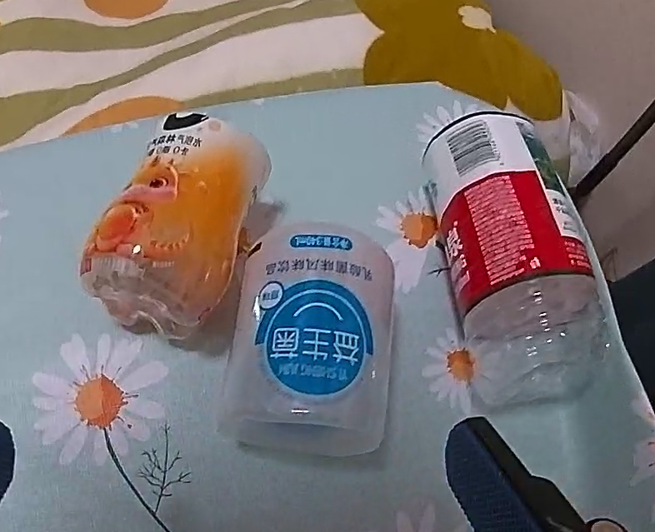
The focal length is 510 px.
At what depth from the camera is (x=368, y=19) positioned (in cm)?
49.4

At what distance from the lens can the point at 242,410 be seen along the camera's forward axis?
0.530 feet

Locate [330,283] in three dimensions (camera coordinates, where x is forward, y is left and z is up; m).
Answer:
(0.174, -0.001, -0.006)

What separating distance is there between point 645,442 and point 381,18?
46.6cm

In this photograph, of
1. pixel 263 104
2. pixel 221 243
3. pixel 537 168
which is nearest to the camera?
pixel 221 243

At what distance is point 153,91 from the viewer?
448 millimetres

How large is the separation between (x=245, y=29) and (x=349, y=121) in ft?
0.878

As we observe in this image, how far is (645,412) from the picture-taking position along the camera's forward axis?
17.7 cm

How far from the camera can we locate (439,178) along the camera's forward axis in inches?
9.50

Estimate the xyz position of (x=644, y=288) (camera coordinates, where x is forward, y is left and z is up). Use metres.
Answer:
(0.405, -0.295, -0.018)

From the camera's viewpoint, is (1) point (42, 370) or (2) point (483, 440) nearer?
(2) point (483, 440)

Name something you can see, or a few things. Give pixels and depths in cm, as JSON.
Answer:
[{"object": "red cup", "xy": [517, 268], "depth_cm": 19.7}, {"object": "white cup", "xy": [309, 351], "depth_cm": 16.1}, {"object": "peach cup", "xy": [167, 243], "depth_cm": 17.8}]

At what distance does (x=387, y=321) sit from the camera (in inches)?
7.17

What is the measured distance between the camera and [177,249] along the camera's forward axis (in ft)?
0.589

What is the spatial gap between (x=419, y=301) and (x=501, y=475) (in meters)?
0.156

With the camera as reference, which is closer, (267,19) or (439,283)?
(439,283)

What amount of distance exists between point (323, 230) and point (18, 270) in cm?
15.5

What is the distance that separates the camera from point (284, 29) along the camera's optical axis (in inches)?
19.02
